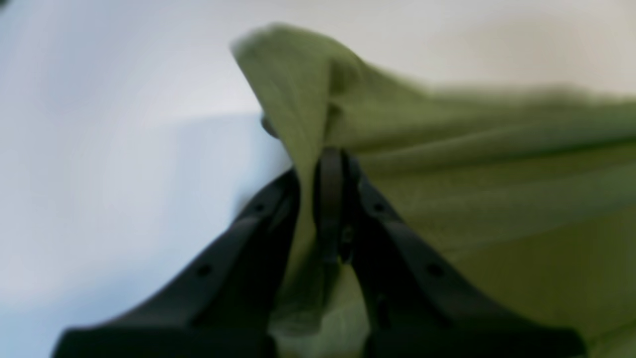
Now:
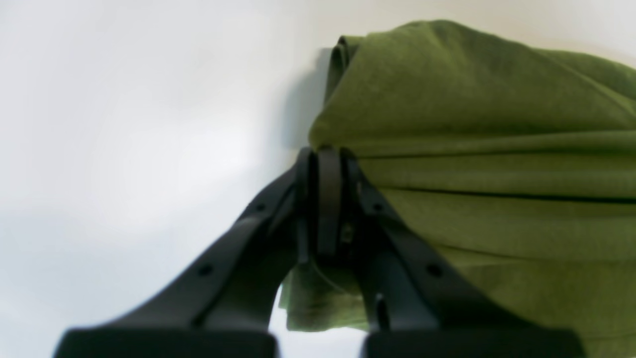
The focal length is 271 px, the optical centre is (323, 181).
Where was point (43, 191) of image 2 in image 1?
out of view
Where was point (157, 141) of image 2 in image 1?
out of view
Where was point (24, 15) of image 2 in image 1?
out of view
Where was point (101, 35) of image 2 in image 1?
[25, 327]
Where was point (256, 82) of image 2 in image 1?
hidden
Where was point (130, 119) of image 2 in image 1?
out of view
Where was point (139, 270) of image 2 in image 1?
out of view
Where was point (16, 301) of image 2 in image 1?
out of view
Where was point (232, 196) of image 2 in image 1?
out of view
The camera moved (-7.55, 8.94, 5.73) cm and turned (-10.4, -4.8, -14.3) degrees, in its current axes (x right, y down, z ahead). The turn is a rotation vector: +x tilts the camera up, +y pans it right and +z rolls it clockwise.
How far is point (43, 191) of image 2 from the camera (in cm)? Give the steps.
In image 1: out of view, so can't triangulate
Estimated depth ~ 13.2 cm
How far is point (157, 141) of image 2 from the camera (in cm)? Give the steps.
In image 1: out of view, so can't triangulate
Estimated depth ~ 13.1 cm
